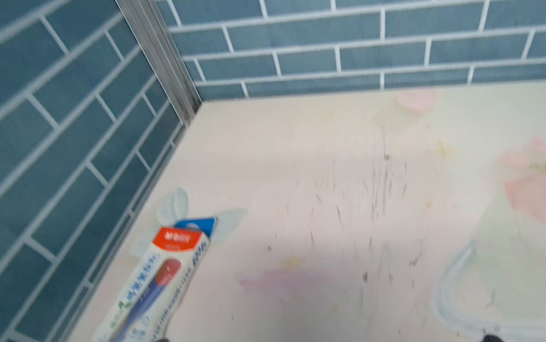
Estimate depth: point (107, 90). 41.4 cm
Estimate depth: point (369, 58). 42.9 cm
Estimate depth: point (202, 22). 46.2 cm
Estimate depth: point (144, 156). 47.0 cm
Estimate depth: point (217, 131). 44.6 cm
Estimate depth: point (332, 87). 47.6 cm
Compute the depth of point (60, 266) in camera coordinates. 35.4 cm
